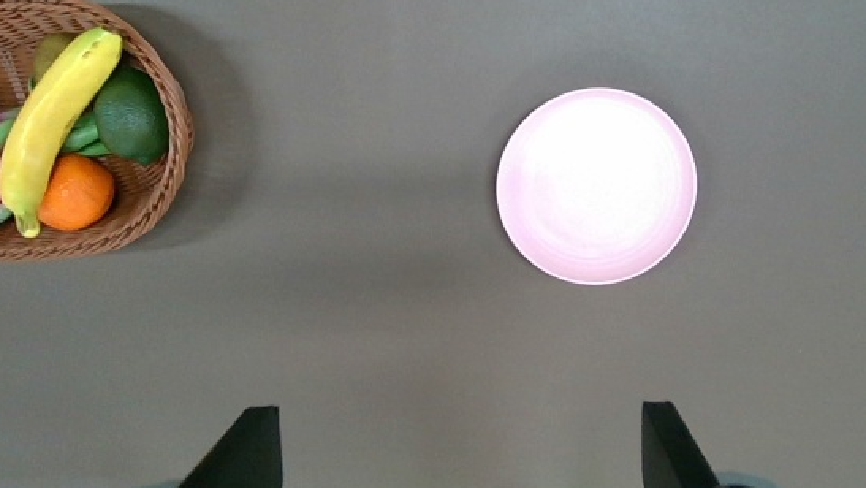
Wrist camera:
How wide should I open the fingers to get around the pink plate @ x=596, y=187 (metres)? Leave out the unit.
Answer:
0.196
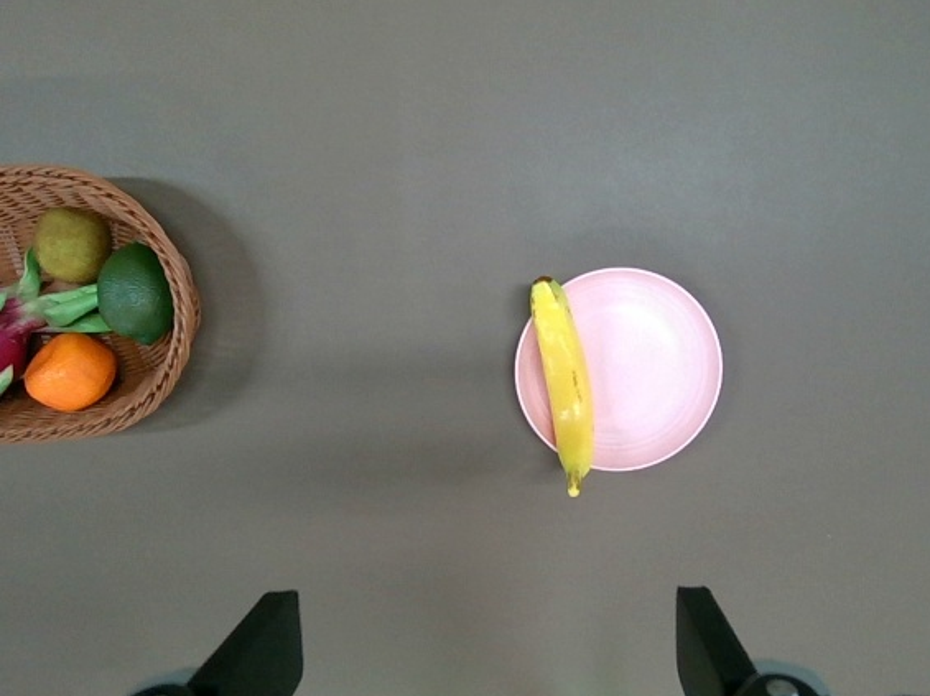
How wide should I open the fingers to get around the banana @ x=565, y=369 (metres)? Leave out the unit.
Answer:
0.037
